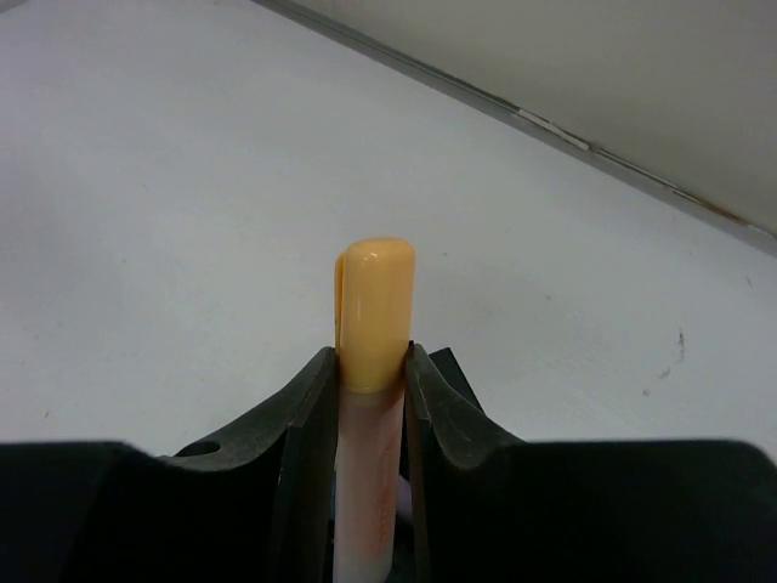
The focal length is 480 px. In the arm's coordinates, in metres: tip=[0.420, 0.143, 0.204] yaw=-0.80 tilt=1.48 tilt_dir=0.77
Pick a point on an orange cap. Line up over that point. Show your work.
Orange cap: at (374, 310)
Going straight down, the gripper lands at: (374, 357)
Error right in the picture ≈ 0.001 m
Error up in the picture ≈ 0.001 m
Picture right, in the arm's axes = (cos(yaw), sin(yaw)) = (cos(-0.80), sin(-0.80)) = (0.697, -0.717)
Picture up, in the arm's axes = (-sin(yaw), cos(yaw)) = (0.717, 0.697)
Move = error right × picture right + error up × picture up = 0.001 × (0.697, -0.717) + 0.001 × (0.717, 0.697) = (0.001, 0.000) m
New position = tip + move = (0.420, 0.143) + (0.001, 0.000) = (0.421, 0.143) m
Distance to move = √(0.001² + 0.000²) = 0.001 m
Lined up to begin with (within 0.02 m)? 0.001 < 0.02, so yes
